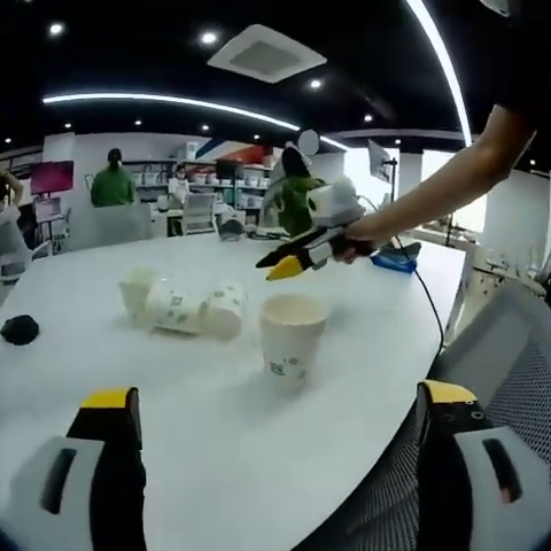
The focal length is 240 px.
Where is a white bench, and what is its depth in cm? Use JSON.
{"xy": [249, 459], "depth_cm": 16.9}
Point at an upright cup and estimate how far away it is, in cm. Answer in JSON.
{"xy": [289, 335], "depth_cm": 22.4}
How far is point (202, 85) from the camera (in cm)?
293.2
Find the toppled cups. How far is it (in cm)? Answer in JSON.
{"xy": [179, 307], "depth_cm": 33.3}
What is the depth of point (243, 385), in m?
0.266
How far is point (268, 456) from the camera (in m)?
0.174
